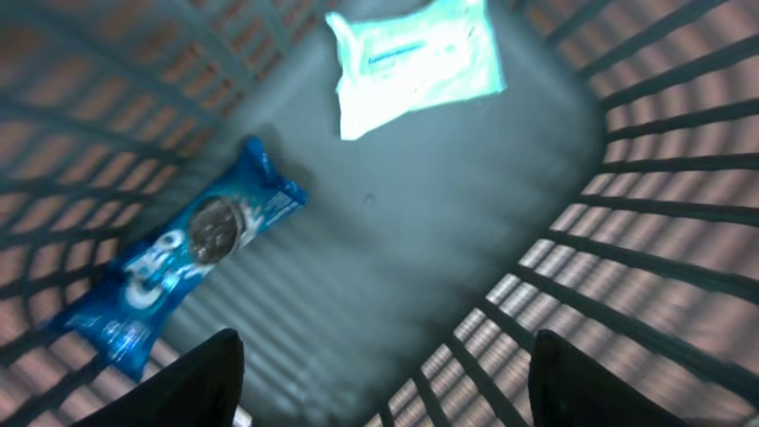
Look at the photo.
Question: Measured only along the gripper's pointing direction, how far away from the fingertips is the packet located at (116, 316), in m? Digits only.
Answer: 0.117

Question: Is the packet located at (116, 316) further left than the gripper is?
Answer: Yep.

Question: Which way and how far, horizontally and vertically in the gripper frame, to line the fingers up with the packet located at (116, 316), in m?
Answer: left by 0.167, down by 0.092

